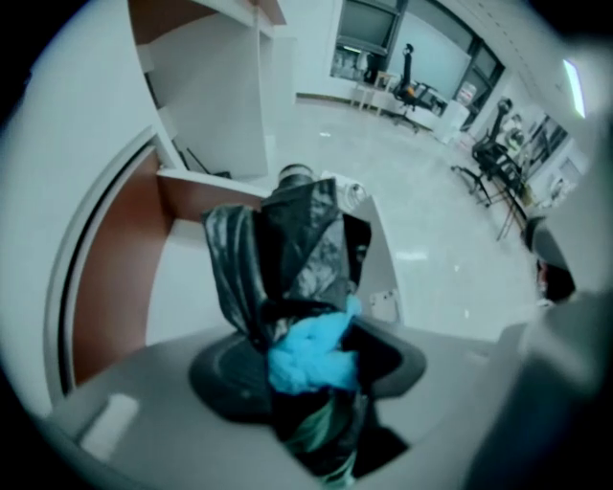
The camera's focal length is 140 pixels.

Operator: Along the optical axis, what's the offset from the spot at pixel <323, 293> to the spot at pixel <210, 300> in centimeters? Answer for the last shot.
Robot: The distance from the camera to the spot at pixel <210, 300> minus the distance to the spot at pixel <323, 293> comes out to 10.9 cm.
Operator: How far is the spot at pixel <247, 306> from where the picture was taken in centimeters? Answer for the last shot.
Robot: The spot at pixel <247, 306> appears at a camera distance of 5.8 cm.
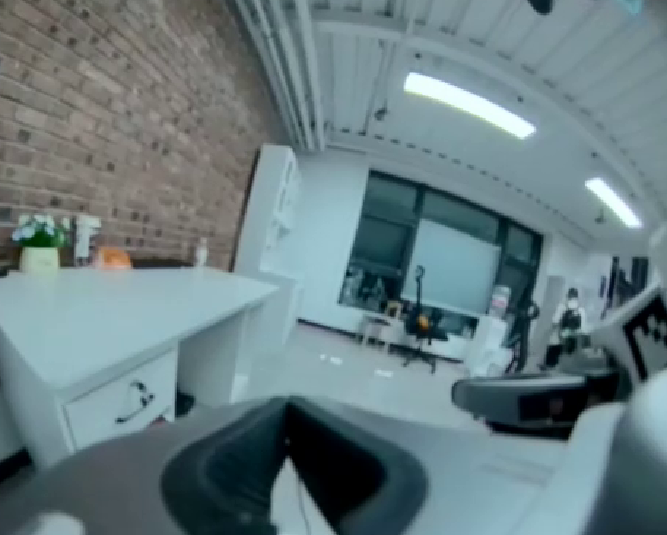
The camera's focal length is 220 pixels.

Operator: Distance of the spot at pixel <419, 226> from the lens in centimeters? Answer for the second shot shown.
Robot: Relative to the camera, the spot at pixel <419, 226> sits at a depth of 344.2 cm.
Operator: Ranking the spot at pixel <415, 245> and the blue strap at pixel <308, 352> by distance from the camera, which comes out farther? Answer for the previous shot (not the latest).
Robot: Looking at the spot at pixel <415, 245> and the blue strap at pixel <308, 352>, the one further back is the spot at pixel <415, 245>.
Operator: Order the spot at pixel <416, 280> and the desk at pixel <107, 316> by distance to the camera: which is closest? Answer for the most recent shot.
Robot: Of the spot at pixel <416, 280> and the desk at pixel <107, 316>, the shallower in depth is the desk at pixel <107, 316>.
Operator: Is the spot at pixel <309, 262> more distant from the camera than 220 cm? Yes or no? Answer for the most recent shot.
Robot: yes
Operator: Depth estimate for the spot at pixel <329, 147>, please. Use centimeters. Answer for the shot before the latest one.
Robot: From the lens, the spot at pixel <329, 147> is about 89.4 cm away.
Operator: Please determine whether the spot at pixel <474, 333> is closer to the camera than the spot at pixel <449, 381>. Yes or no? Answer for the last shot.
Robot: no
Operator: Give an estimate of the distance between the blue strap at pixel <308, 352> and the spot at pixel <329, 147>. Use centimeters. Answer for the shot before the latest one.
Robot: The 3D distance between the blue strap at pixel <308, 352> and the spot at pixel <329, 147> comes to 112.6 cm.
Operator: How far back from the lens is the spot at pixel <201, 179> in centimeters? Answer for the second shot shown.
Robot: The estimated depth of the spot at pixel <201, 179> from the camera is 115.3 cm.
